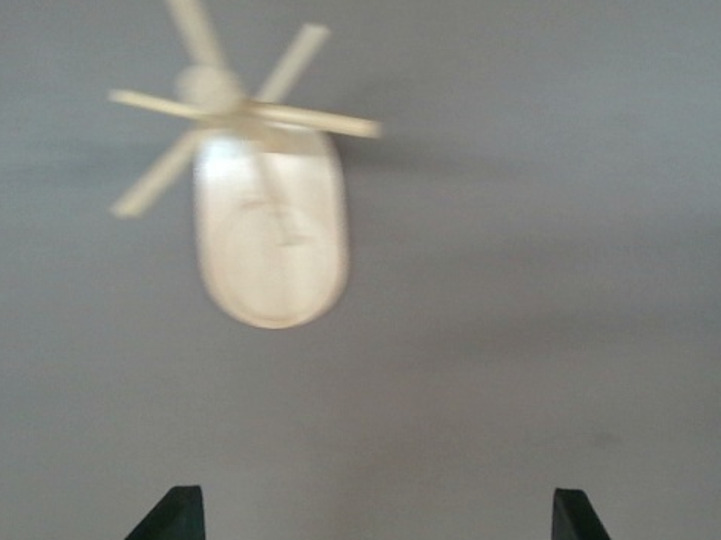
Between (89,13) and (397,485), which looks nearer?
(89,13)

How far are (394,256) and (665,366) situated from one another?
1.121 ft

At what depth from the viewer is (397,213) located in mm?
612

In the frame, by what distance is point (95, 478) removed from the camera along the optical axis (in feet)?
2.060

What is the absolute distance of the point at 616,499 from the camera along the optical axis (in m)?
0.668

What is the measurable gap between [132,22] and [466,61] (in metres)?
0.317

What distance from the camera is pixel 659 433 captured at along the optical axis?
0.660 meters

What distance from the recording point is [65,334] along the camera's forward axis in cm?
60.8

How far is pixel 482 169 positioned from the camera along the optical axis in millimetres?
611

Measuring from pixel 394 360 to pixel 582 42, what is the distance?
38.4 centimetres

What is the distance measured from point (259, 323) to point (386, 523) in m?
0.270

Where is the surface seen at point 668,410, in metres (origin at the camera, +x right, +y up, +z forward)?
(0.361, -0.165, 0.657)

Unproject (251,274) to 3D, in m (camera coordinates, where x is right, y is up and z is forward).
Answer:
(-0.107, -0.005, 0.604)

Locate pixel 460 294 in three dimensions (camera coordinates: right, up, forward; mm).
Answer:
(106, -26, 626)

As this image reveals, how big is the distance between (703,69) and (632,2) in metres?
0.106

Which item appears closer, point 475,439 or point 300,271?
point 300,271

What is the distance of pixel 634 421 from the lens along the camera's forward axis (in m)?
0.656

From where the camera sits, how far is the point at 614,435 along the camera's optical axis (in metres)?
0.657

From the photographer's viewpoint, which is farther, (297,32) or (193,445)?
(193,445)

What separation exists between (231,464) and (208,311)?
0.547 ft

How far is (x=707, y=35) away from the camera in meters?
0.606
